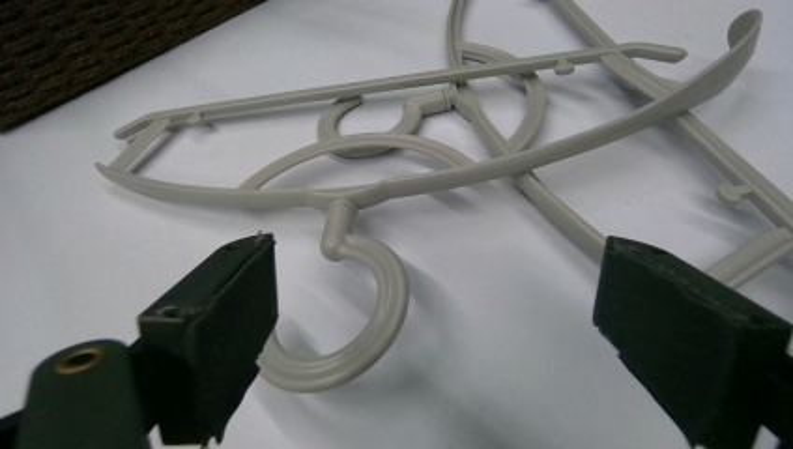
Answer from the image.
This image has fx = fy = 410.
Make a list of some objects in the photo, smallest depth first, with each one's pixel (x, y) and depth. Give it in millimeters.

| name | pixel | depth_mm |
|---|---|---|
| gray plastic hanger | [339, 240] | 177 |
| brown woven basket | [53, 53] | 299 |

